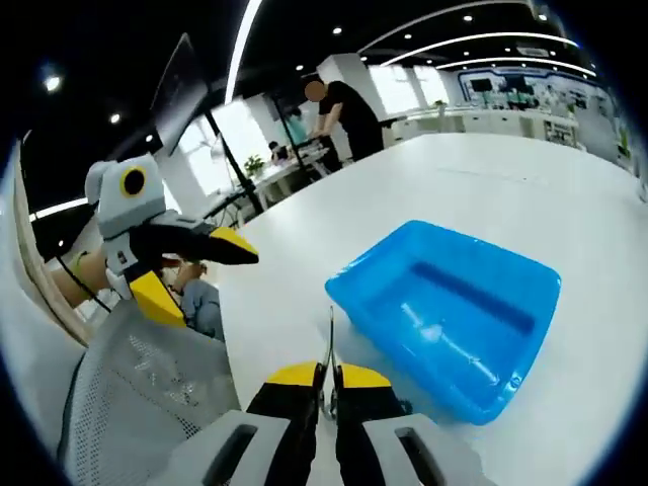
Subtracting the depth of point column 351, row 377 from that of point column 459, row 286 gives 9.2 centimetres.
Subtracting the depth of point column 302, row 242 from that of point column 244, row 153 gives 331.4 centimetres.
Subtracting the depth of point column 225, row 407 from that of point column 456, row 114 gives 169.9 centimetres.
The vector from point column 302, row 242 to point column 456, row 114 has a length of 287.0 centimetres.
